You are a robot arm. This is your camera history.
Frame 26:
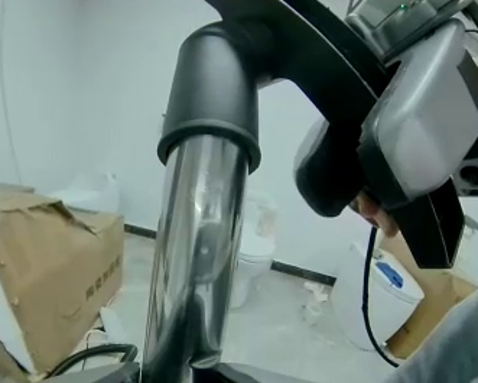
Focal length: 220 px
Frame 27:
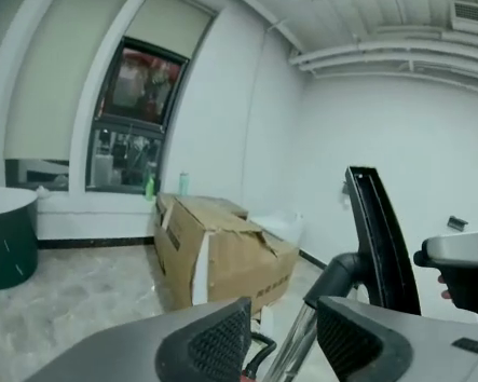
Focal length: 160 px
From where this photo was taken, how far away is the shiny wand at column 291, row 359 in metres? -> 0.1
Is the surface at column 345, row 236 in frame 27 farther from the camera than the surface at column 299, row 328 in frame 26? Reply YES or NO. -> YES
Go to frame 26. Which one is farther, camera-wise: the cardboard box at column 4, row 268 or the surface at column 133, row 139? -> surface at column 133, row 139
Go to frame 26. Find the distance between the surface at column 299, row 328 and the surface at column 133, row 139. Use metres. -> 1.9
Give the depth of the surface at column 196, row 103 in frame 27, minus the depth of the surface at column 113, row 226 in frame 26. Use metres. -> 0.6
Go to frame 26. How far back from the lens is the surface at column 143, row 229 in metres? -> 1.8
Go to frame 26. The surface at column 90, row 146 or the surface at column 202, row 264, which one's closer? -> surface at column 202, row 264
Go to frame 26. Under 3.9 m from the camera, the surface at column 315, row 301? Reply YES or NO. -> YES
